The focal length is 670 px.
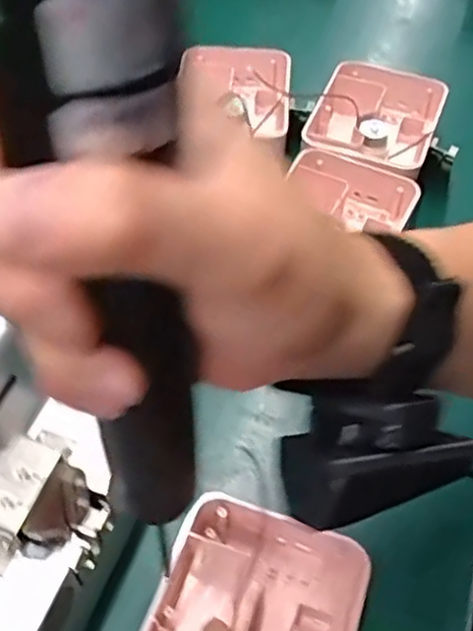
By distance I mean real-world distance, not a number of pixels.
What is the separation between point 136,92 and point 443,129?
2.288 ft

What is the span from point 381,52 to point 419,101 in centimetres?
15.0

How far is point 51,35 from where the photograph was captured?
0.410 feet

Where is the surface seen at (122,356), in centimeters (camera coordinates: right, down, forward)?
(-3.0, 1.1, 17.4)

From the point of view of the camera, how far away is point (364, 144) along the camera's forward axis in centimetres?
56.0

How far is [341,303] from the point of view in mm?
185

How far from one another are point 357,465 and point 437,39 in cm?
66.8

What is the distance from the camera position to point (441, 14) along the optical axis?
77.7cm

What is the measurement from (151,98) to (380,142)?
0.455 m

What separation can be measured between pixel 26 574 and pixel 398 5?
2.310 ft

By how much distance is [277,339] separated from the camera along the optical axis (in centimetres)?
16.9

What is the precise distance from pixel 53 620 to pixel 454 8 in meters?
0.753

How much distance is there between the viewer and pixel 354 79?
0.602 m

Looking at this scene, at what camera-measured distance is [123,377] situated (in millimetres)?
172

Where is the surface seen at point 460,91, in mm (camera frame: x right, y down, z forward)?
(242, -239, 755)

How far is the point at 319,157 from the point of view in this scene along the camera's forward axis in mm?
534

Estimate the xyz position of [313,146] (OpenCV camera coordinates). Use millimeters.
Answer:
(60, -131, 542)

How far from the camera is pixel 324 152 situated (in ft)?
1.757
